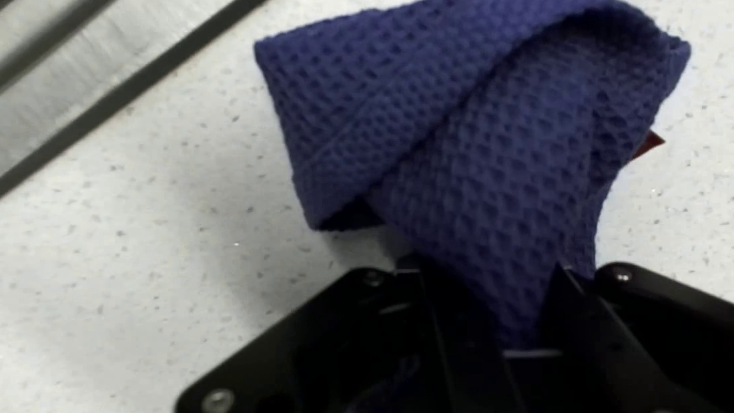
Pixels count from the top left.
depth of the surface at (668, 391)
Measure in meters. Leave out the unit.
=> 0.076
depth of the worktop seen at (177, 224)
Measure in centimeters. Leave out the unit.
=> 19.8
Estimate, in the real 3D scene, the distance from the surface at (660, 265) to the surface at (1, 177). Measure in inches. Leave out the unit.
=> 10.5
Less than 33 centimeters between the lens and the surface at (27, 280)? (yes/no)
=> Yes
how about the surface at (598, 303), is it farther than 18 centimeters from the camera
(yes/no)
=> No
